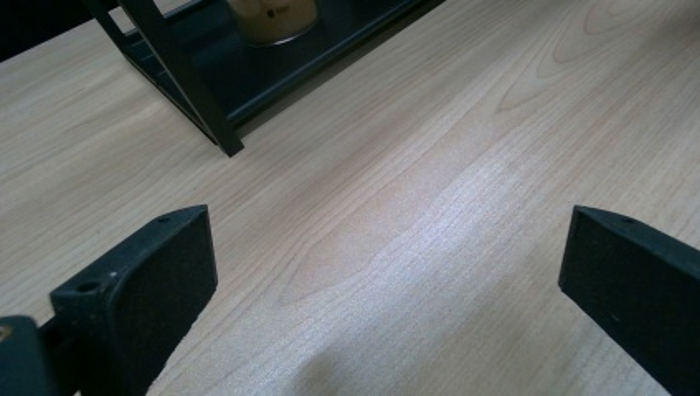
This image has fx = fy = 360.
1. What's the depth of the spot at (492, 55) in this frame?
5 inches
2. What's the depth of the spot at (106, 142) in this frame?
6 inches
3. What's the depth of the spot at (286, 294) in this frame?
3 inches
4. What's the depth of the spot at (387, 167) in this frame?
4 inches
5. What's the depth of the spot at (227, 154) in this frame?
5 inches
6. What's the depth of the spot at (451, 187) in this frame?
4 inches
